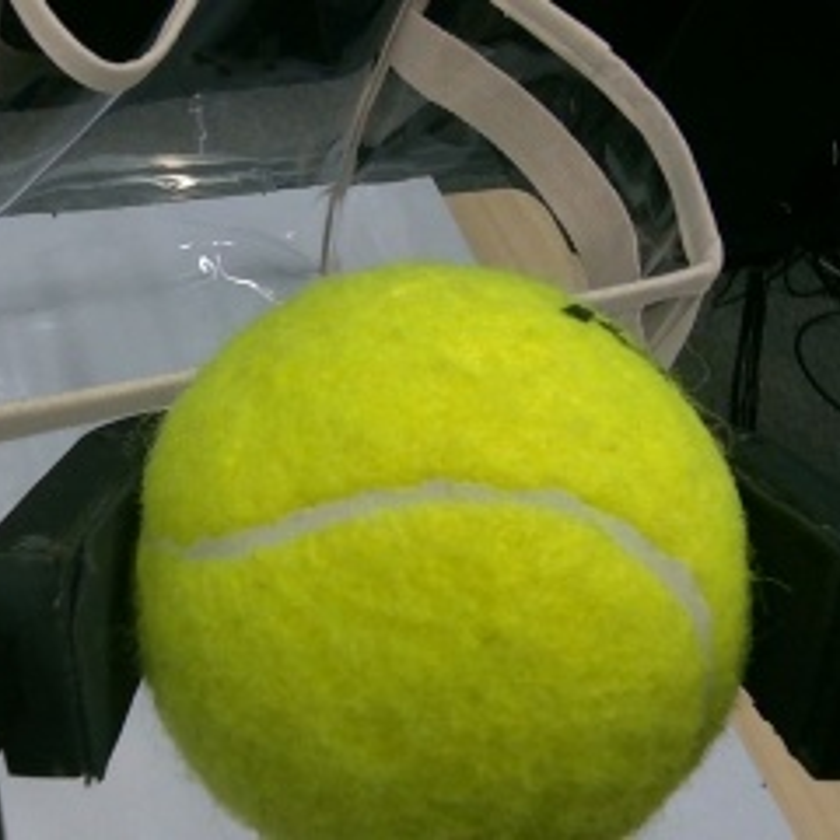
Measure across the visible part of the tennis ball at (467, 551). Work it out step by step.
Physical size ≈ 5.7 cm
Endpoints: (141, 551), (743, 551)
Size in pixels = 743 - 141 = 602 px
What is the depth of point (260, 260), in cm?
44.5
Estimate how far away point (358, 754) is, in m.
0.061
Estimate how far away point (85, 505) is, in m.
0.075
